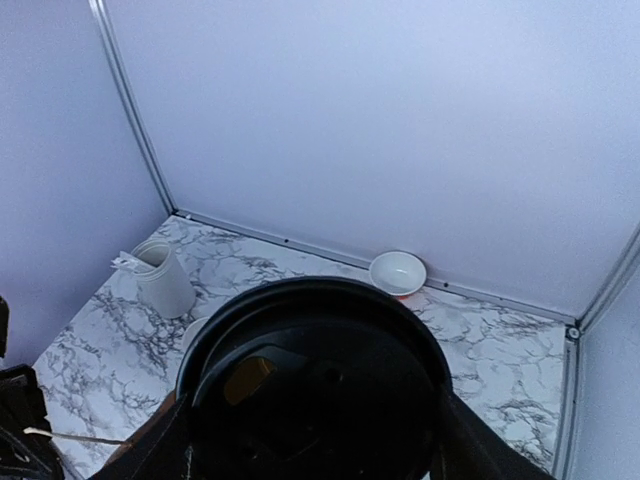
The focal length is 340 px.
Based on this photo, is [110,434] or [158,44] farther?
[158,44]

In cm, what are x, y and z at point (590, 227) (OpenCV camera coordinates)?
(49.1, -1.7, 47.1)

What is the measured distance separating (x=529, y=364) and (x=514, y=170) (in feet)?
1.203

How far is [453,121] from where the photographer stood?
19.54 inches

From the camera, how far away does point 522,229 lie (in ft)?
1.805

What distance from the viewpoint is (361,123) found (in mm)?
581

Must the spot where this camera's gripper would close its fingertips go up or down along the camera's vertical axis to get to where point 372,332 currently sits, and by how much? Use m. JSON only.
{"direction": "up", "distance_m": 0.027}

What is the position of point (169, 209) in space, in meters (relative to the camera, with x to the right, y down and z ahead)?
(-0.464, -0.090, 1.060)

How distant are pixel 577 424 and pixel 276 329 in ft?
2.256

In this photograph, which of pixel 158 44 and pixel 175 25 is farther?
pixel 158 44

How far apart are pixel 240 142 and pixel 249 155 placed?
0.119 ft

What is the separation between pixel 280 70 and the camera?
0.579m

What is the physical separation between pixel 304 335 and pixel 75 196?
921 mm

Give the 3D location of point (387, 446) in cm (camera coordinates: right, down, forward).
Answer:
(2.1, 5.9, 8.3)

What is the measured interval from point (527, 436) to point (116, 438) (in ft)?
2.467

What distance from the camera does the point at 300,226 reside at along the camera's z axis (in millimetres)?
839

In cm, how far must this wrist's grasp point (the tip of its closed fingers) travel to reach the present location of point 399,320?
3.7

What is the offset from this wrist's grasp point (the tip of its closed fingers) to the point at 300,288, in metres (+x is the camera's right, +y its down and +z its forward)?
(-0.004, -0.037, 0.003)

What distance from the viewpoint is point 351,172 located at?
663mm

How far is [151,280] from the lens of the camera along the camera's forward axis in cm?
64.1

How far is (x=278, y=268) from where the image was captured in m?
0.809

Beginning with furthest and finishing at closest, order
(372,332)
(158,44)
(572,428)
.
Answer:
(158,44), (572,428), (372,332)

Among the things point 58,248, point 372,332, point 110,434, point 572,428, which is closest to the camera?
point 372,332

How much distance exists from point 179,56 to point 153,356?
65.6 cm

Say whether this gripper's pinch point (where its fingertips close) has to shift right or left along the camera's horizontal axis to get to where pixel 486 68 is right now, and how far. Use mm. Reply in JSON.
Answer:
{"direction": "right", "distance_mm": 251}

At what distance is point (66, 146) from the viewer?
695 millimetres

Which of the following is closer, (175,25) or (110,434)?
(110,434)
